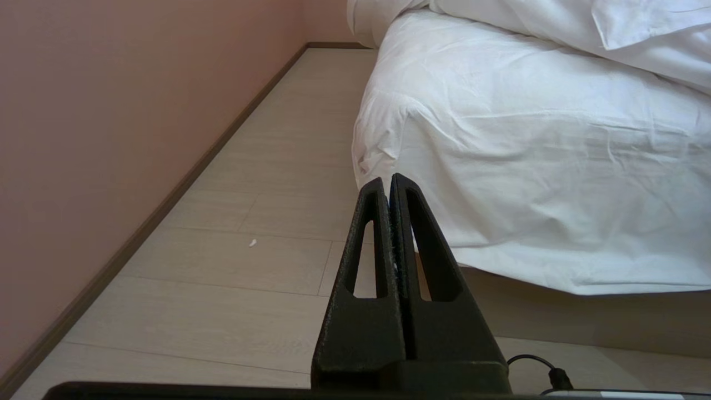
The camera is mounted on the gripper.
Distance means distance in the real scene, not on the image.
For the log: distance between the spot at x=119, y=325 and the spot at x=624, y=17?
1099 millimeters
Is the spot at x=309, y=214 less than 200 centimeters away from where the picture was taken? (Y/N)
Y
